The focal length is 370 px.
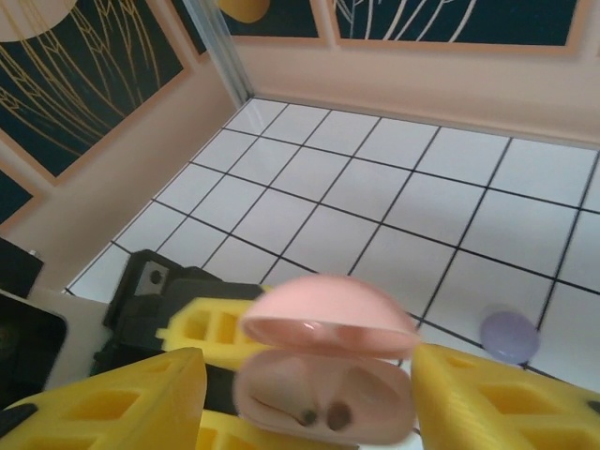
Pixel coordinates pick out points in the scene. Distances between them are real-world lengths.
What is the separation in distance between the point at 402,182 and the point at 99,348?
45.0cm

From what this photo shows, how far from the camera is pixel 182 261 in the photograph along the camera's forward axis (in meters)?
0.55

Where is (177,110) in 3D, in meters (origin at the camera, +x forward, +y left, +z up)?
(0.726, 0.240, 0.234)

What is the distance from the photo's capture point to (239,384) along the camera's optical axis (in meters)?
0.10

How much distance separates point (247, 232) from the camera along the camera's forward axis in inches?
21.53

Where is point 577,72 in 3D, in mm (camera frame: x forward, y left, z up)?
(434, -328, 185)

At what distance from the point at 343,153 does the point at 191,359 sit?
53.7cm

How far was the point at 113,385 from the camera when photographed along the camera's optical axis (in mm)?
71

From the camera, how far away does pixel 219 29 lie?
71.9cm

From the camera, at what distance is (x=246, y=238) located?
1.777ft

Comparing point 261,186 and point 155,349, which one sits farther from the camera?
point 261,186

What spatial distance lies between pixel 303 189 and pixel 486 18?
320 millimetres

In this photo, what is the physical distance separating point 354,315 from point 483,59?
0.52 meters

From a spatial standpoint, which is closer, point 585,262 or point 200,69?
point 585,262

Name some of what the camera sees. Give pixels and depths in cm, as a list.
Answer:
- pink charging case (323, 384): 9.5 cm

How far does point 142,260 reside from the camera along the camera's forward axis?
157 mm

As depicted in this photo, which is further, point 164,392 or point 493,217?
point 493,217

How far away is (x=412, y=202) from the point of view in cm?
49.1
